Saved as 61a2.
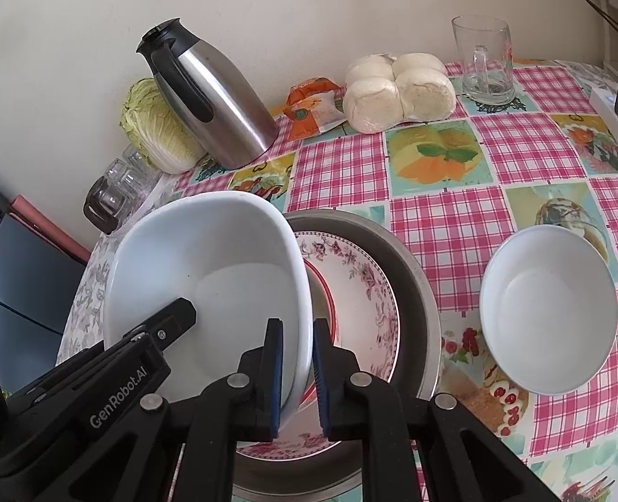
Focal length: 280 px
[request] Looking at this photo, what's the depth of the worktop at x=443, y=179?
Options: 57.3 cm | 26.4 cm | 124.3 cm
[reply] 26.4 cm
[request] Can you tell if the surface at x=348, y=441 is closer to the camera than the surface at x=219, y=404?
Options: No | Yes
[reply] No
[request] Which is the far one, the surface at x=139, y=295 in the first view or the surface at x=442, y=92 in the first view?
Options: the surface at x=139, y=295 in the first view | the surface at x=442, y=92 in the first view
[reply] the surface at x=442, y=92 in the first view
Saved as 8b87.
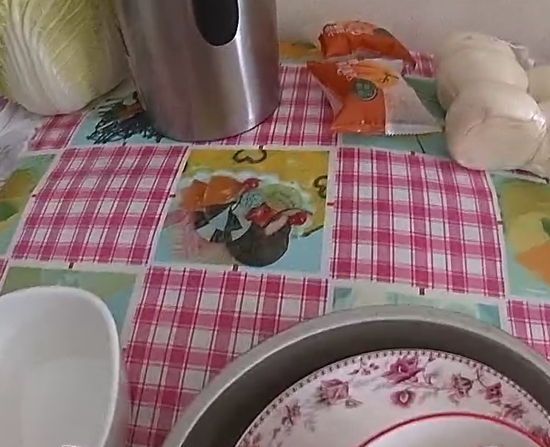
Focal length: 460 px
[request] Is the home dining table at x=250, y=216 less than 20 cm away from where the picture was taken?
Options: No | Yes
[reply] No
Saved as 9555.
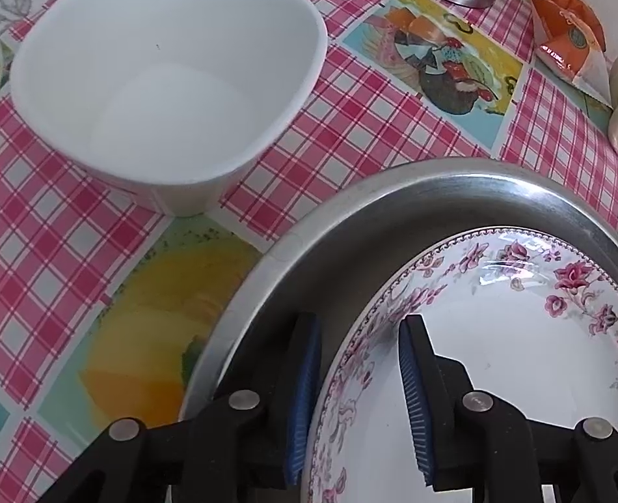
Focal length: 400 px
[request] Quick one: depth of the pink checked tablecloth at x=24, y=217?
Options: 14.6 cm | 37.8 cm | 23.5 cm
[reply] 14.6 cm
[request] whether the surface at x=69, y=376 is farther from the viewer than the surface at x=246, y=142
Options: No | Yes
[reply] No
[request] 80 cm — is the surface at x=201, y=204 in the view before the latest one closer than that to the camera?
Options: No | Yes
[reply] Yes
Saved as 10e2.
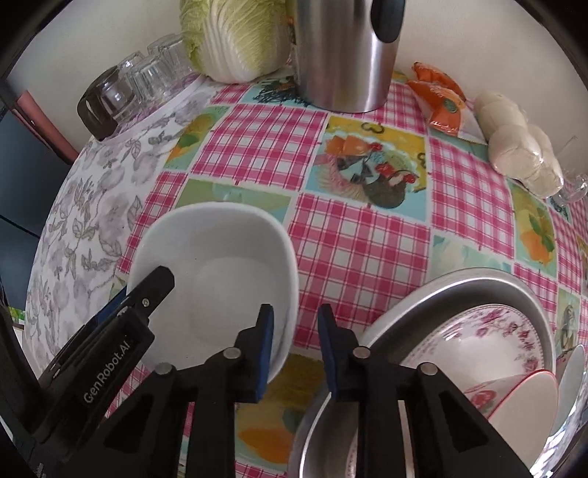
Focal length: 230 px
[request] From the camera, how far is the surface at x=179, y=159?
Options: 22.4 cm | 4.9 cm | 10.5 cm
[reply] 22.4 cm
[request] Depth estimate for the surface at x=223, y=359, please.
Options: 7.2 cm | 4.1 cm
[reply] 7.2 cm
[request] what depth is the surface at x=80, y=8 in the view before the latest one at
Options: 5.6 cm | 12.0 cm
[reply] 12.0 cm
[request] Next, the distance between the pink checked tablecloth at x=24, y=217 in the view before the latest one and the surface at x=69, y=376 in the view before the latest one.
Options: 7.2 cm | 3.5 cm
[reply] 7.2 cm
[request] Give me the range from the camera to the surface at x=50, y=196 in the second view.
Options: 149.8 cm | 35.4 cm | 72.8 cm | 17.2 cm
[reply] 35.4 cm
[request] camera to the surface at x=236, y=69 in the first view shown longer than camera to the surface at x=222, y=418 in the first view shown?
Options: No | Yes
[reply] Yes
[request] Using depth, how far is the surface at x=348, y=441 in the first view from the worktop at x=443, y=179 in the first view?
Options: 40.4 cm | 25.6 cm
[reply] 25.6 cm
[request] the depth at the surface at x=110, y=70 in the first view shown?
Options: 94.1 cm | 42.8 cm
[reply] 42.8 cm
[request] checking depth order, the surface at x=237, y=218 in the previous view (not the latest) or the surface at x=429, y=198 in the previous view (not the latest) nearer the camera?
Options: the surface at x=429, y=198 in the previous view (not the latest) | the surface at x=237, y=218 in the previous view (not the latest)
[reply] the surface at x=429, y=198 in the previous view (not the latest)
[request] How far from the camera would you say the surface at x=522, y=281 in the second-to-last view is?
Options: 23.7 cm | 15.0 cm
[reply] 15.0 cm
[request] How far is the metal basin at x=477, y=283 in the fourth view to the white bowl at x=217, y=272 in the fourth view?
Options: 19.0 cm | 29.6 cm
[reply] 19.0 cm
